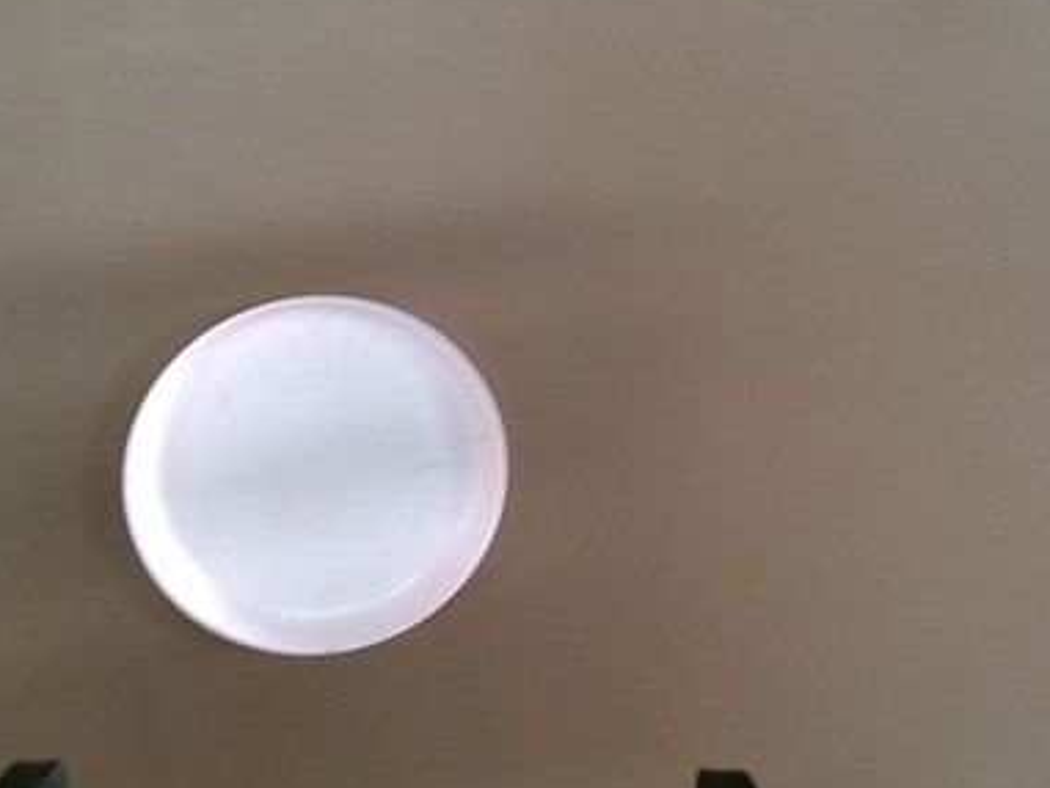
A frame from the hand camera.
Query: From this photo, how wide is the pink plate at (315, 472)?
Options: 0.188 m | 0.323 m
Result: 0.188 m
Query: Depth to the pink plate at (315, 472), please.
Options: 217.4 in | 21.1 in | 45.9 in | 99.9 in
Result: 21.1 in
